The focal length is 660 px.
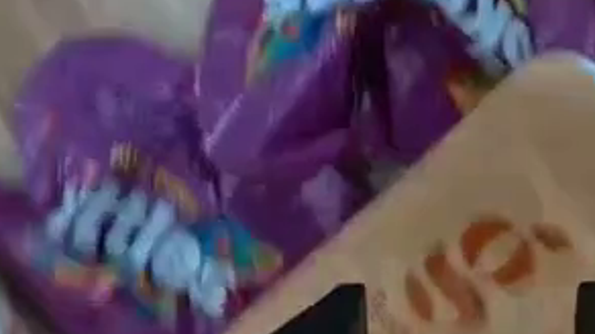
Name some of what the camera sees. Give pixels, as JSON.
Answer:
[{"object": "orange packet", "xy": [577, 218]}]

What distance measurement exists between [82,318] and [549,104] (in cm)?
10.4

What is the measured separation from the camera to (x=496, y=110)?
0.112 metres

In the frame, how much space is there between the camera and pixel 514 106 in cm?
11.2

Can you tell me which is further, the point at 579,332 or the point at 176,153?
the point at 176,153

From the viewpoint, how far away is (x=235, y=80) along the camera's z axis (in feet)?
0.397

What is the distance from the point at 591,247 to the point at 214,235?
0.074m

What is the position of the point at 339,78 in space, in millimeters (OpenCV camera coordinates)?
(8, -15, 115)

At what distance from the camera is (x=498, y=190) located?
0.115m

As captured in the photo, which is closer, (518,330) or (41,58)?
(518,330)

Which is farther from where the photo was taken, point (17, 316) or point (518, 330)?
point (17, 316)

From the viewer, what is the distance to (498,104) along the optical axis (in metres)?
0.112

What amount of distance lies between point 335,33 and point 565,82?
4.1 centimetres

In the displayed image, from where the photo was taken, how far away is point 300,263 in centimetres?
12.8

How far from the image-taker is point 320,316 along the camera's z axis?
0.091 meters

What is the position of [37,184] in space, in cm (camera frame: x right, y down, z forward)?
(-5.2, 0.4, 14.8)

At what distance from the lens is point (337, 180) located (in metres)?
0.125

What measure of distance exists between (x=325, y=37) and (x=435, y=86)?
2.2 centimetres
